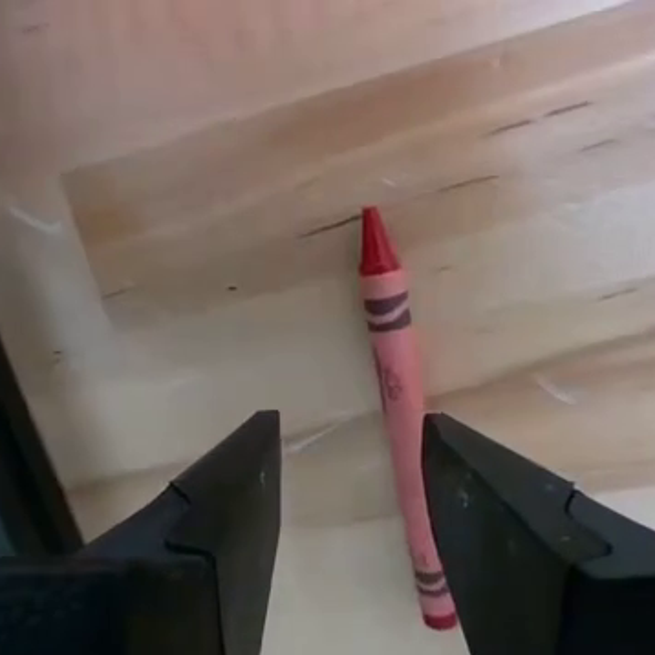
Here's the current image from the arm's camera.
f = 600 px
[request] Determine, in the wrist camera frame, whether the TCP must shift up or down to point straight at the red crayon near column 381, row 275.
[reply] Looks like up.
[request] If the end effector travels 3.7 centimeters straight along where it's pointed, does it stop short of the red crayon near column 381, row 275?
[reply] Nope.
